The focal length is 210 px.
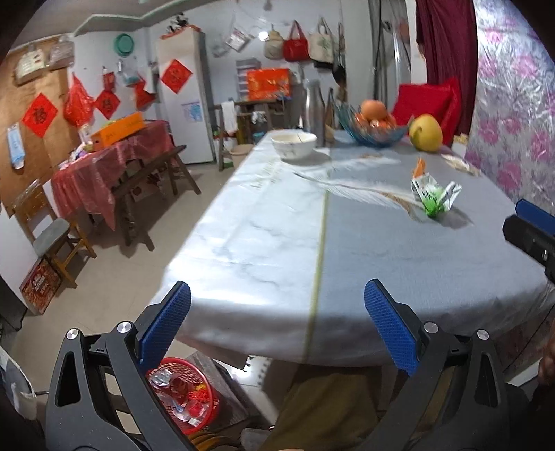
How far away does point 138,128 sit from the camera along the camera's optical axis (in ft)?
3.919

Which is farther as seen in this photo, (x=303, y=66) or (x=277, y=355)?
(x=303, y=66)

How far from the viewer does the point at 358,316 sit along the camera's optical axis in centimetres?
18.4

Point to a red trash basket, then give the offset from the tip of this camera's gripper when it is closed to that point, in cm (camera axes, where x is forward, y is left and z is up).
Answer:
[185,392], offset (24.7, 23.5, -40.0)

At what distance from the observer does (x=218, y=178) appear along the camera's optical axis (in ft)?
6.800

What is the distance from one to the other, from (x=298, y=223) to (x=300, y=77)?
88.89 inches

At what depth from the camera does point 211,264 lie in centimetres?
26.1

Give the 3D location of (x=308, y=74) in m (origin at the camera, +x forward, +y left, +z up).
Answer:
(1.918, -0.344, 1.618)

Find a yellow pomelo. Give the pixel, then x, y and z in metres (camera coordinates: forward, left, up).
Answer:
[425,133], at (0.519, -0.477, 0.286)

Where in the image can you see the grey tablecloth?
(347, 243)

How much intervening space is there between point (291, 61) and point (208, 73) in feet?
3.225

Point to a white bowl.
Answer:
[294, 142]

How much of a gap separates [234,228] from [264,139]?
19.60 inches

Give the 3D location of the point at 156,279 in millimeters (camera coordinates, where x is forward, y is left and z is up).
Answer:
(1091, 713, -338)

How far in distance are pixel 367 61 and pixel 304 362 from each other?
2.460 meters

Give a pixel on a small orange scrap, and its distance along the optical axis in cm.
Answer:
[420,167], 37.3 cm

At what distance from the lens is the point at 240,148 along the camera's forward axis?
1.971 m

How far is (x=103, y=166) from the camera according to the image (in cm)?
94.5

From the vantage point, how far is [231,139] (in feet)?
6.892

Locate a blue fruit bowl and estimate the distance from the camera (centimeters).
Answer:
(373, 130), 54.5 centimeters

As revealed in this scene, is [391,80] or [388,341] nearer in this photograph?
[388,341]

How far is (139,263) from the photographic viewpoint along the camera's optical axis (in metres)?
1.195

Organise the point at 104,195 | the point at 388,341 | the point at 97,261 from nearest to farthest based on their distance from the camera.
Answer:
the point at 388,341
the point at 104,195
the point at 97,261
